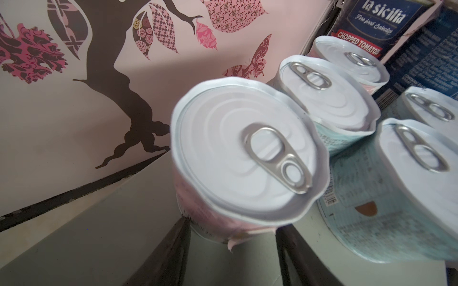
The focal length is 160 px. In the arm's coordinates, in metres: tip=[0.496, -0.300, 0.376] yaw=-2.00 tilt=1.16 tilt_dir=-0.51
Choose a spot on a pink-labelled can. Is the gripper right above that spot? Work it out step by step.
Pink-labelled can: pixel (250, 155)
Where the gripper would land: (226, 233)
Gap right in the image: about 0.000 m
Gap up in the image: about 0.019 m
Image right, in the arm's axes = (cos(yaw), sin(yaw)) = (cos(-2.00), sin(-2.00)) = (-0.416, -0.909)
Image up, in the arm's axes = (-sin(yaw), cos(yaw)) = (0.909, -0.416)
Move = gap right * image right + gap up * image up = 0.000 * (-0.416, -0.909) + 0.019 * (0.909, -0.416) = (0.017, -0.008) m
Goal = tip + move = (0.496, -0.300) + (0.017, -0.008) = (0.513, -0.308) m
Distance to move = sqrt(0.017^2 + (-0.008)^2) = 0.019 m
Lined up (within 0.02 m)? 0.019 < 0.02, so yes
